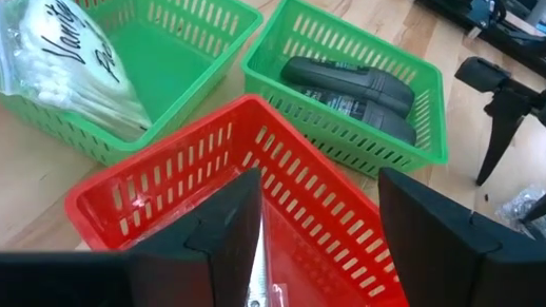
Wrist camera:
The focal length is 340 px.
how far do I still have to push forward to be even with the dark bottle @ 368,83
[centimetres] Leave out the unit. 17.4
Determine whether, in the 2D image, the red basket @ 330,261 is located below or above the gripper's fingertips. below
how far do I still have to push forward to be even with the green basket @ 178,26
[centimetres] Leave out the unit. 19.6
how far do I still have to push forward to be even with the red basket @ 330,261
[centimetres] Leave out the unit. 7.4
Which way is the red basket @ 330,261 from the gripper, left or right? right
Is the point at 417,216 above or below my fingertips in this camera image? below
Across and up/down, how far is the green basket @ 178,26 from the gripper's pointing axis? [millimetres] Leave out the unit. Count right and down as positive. (-107, -32)
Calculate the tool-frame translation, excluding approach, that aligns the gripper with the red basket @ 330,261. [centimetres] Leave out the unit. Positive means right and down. (1.2, 10.0)
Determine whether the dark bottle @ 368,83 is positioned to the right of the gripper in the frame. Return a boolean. true
